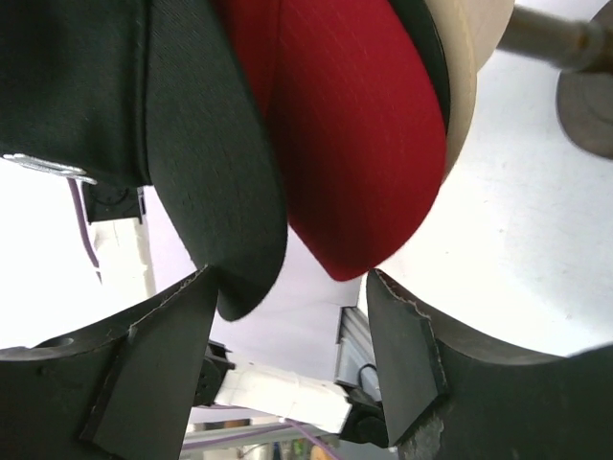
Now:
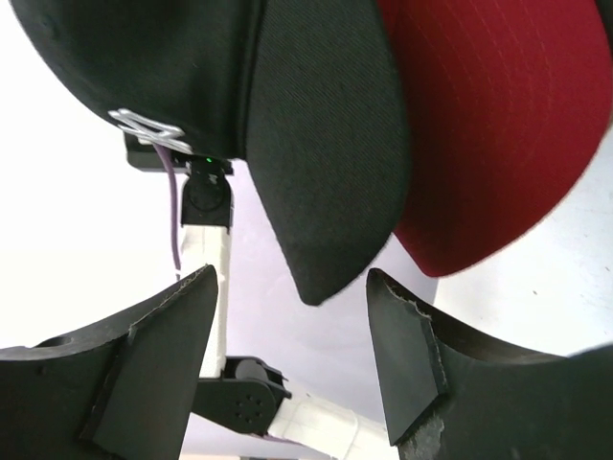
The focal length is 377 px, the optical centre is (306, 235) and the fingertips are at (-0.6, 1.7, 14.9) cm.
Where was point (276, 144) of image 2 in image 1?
[175, 189]
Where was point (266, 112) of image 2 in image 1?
[163, 162]
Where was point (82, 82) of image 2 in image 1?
out of view
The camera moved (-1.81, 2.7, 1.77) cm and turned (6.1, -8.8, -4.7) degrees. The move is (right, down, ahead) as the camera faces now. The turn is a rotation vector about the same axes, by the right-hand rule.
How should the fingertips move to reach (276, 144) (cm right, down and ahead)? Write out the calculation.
Same point in image 1: (175, 189)
Lens distortion: small
With the camera's turn undone = (175, 189) rotated by (-6.1, 8.8, 4.7) degrees = (240, 223)
Shift in y = 223 - 144 = 79 px
Pixels from centre = 223 - 235 = -12 px
Depth = (focal length * move down - pixels from centre * move ahead) / shift = (377 * 2.7 - (-12) * 1.77) / 79 = (1017.9 - (-21.24)) / 79 = 1039.14 / 79 = 13.2 cm
Right of the camera = (x - centre x) * depth / focal length = (276 - 306) * 13.2 / 377 = -1.1 cm
Down from the camera = (y - centre y) * depth / focal length = (144 - 235) * 13.2 / 377 = -3.2 cm
From the fingertips = (right, down, depth) - fingertips = (-1.1, -3.2, 13.2) - (-0.6, 1.7, 14.9) = (-0.5, -4.9, -1.7) cm
Between the fingers? no
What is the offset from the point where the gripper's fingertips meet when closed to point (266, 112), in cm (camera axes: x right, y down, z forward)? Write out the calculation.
Same point in image 1: (163, 162)
Lens distortion: small
With the camera's turn undone = (163, 162) rotated by (-6.1, 8.8, 4.7) degrees = (232, 197)
Shift in y = 197 - 112 = 85 px
Pixels from centre = 197 - 235 = -38 px
Depth = (focal length * move down - pixels from centre * move ahead) / shift = (377 * 2.7 - (-38) * 1.77) / 85 = (1017.9 - (-67.26)) / 85 = 1085.16 / 85 = 12.8 cm
Right of the camera = (x - centre x) * depth / focal length = (266 - 306) * 12.8 / 377 = -1.4 cm
Down from the camera = (y - centre y) * depth / focal length = (112 - 235) * 12.8 / 377 = -4.2 cm
From the fingertips = (right, down, depth) - fingertips = (-1.4, -4.2, 12.8) - (-0.6, 1.7, 14.9) = (-0.8, -5.9, -2.1) cm
Between the fingers? no
